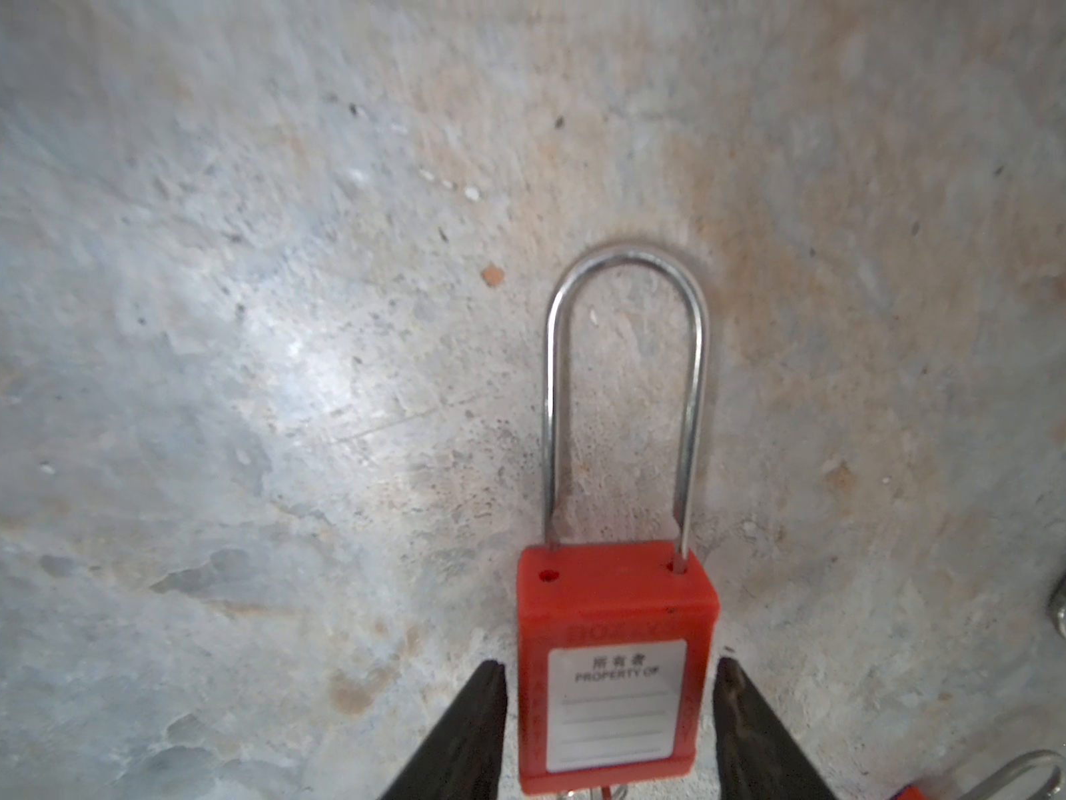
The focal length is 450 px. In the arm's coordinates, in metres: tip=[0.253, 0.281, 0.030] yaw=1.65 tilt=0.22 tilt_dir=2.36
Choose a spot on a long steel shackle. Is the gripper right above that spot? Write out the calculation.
Long steel shackle: at (626, 254)
Spot straight below the gripper: (591, 689)
Offset right in the picture ≈ 0.008 m
Offset up in the picture ≈ 0.081 m
Picture right, in the arm's axes = (cos(yaw), sin(yaw)) = (cos(1.65), sin(1.65)) = (-0.079, 0.997)
Picture up, in the arm's axes = (-sin(yaw), cos(yaw)) = (-0.997, -0.079)
Move = offset right * picture right + offset up * picture up = 0.008 * (-0.079, 0.997) + 0.081 * (-0.997, -0.079) = (-0.081, 0.002) m
New position = tip + move = (0.253, 0.281) + (-0.081, 0.002) = (0.172, 0.283) m
Length of the move = sqrt((-0.081)^2 + 0.002^2) = 0.081 m
Lined up (within 0.02 m)? 0.081 >= 0.02, so no
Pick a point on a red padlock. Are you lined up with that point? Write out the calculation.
Red padlock: at (614, 692)
Spot straight below the gripper: (591, 689)
Offset right in the picture ≈ 0.003 m
Offset up in the picture ≈ 0.004 m
Picture right, in the arm's axes = (cos(yaw), sin(yaw)) = (cos(1.65), sin(1.65)) = (-0.079, 0.997)
Picture up, in the arm's axes = (-sin(yaw), cos(yaw)) = (-0.997, -0.079)
Move = offset right * picture right + offset up * picture up = 0.003 * (-0.079, 0.997) + 0.004 * (-0.997, -0.079) = (-0.004, 0.003) m
New position = tip + move = (0.253, 0.281) + (-0.004, 0.003) = (0.249, 0.284) m
Length of the move = sqrt((-0.004)^2 + 0.003^2) = 0.005 m
Lined up (within 0.02 m)? 0.005 < 0.02, so yes
